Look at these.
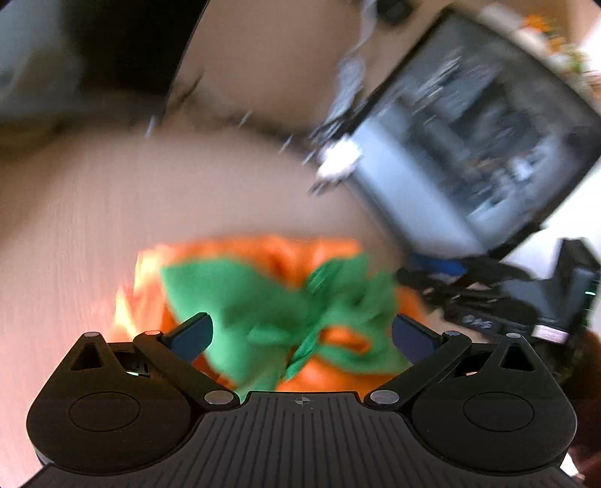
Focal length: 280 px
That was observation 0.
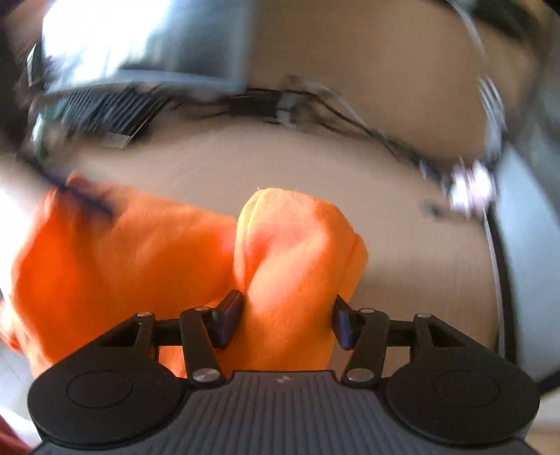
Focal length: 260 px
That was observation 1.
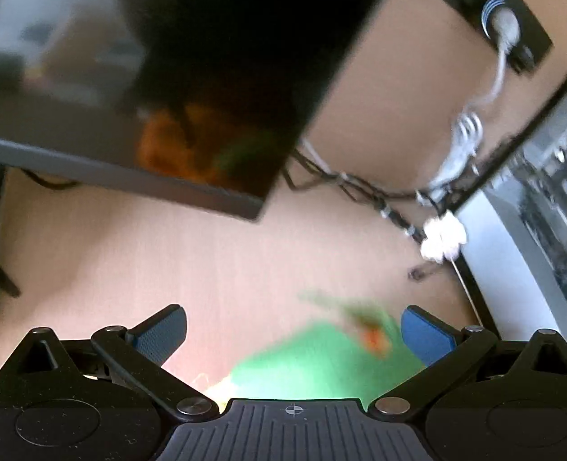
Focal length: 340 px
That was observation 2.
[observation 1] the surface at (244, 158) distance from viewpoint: 36 cm
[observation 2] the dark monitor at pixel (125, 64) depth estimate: 14 cm
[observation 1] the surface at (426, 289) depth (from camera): 24 cm
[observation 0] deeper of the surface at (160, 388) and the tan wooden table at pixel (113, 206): the tan wooden table at pixel (113, 206)
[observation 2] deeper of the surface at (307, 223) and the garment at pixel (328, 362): the surface at (307, 223)
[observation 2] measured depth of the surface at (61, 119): 14 cm
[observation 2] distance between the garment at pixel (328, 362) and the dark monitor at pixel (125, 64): 26 cm
